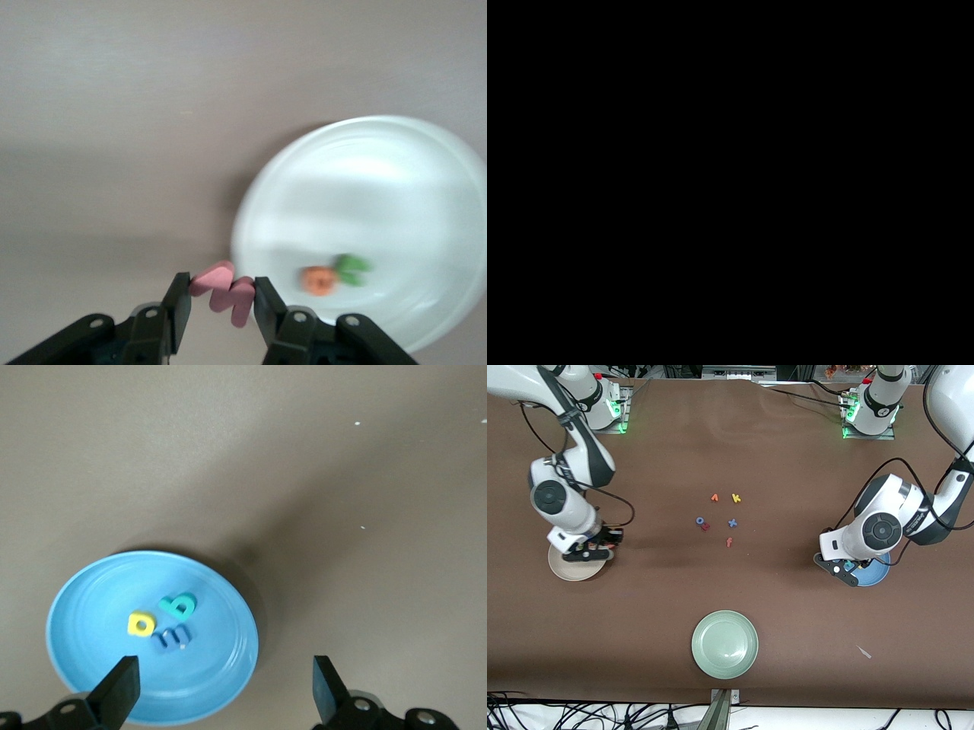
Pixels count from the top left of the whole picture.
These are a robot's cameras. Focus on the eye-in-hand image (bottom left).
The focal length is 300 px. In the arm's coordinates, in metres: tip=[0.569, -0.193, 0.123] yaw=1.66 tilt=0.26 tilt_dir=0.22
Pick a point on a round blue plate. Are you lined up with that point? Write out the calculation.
Round blue plate: pixel (84, 592)
Spot straight below the gripper: (229, 582)
Gap right in the image ≈ -0.134 m
Gap up in the image ≈ -0.010 m
Image right, in the arm's axes = (cos(yaw), sin(yaw)) = (cos(1.66), sin(1.66)) = (-0.089, 0.996)
Image up, in the arm's axes = (-sin(yaw), cos(yaw)) = (-0.996, -0.089)
Move = gap right × image right + gap up × image up = -0.134 × (-0.089, 0.996) + (-0.010) × (-0.996, -0.089) = (0.022, -0.133) m
Goal = tip + move = (0.569, -0.193) + (0.022, -0.133) = (0.591, -0.326) m
Length of the move = √(0.022² + (-0.133)²) = 0.135 m
Lined up (within 0.02 m)? 0.135 ≥ 0.02, so no
